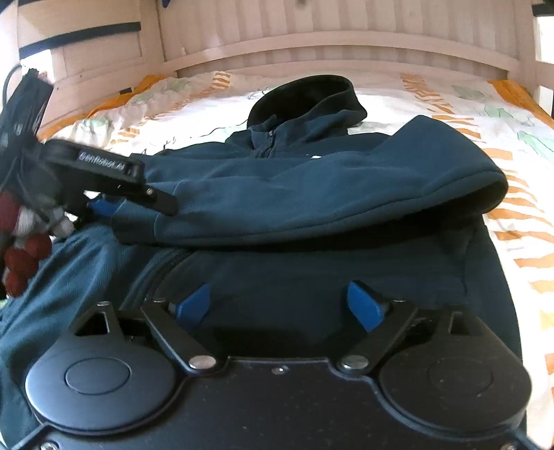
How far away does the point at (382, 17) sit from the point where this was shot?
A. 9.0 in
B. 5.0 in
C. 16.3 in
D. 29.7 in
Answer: D.
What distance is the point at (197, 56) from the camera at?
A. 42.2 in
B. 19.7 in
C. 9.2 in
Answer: A.
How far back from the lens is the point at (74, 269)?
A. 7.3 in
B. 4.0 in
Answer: A.
